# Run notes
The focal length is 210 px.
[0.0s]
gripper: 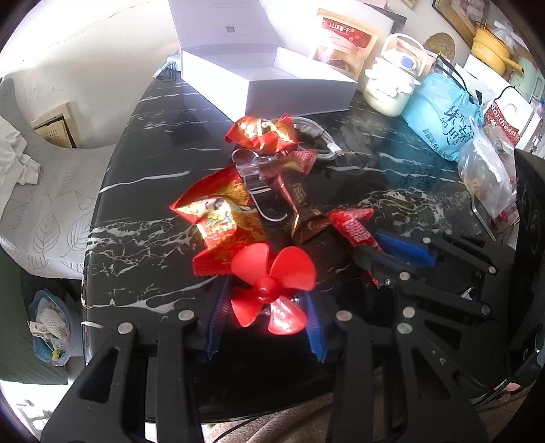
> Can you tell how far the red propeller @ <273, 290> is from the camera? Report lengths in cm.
10.1 cm
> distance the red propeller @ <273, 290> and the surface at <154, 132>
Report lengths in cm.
21.2 cm
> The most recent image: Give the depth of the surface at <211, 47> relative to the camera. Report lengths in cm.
28.2 cm
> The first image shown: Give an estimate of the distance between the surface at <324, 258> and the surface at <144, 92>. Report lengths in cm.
74.7 cm
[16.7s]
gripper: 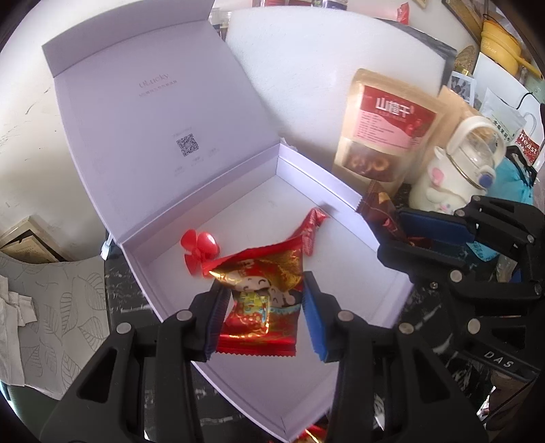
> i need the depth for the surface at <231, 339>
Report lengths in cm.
9.0 cm
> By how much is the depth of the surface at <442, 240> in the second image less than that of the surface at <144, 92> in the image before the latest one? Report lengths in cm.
42.6 cm
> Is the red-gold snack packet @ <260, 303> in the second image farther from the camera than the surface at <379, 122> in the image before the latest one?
no
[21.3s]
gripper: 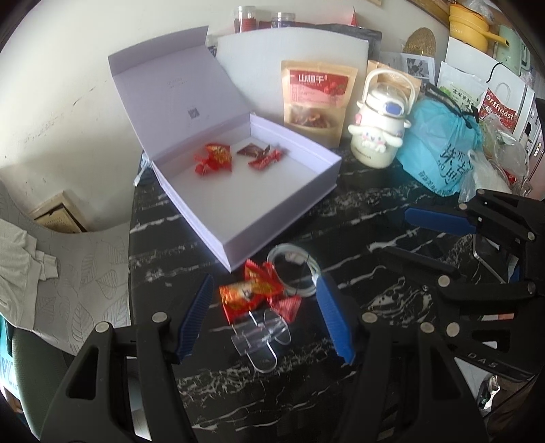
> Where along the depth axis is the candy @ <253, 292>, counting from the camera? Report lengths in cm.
20.0 cm
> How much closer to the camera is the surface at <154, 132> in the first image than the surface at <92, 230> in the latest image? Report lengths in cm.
49.7 cm
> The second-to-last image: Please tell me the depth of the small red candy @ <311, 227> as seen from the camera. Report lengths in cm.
23.6 cm
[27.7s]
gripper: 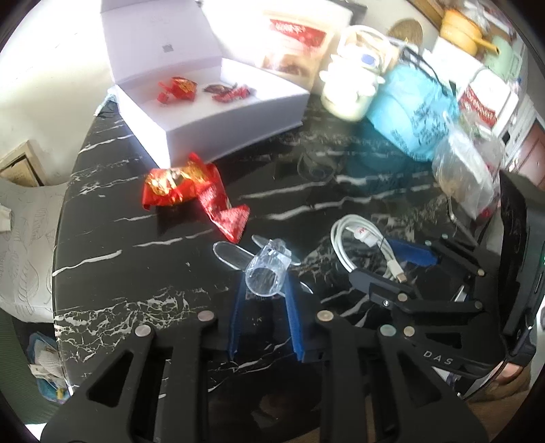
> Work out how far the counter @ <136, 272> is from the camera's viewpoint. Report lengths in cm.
14.1 cm
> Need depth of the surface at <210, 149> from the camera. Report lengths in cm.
21.0 cm
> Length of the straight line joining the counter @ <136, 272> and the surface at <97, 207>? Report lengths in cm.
9.2 cm
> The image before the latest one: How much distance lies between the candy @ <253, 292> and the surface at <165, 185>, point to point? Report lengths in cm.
23.3 cm
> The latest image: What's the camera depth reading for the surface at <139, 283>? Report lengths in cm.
13.7 cm
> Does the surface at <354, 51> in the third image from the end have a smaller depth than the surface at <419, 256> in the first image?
no
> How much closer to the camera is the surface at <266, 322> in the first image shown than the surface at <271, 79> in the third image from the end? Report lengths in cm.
10.6 cm
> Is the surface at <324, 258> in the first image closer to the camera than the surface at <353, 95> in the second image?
yes
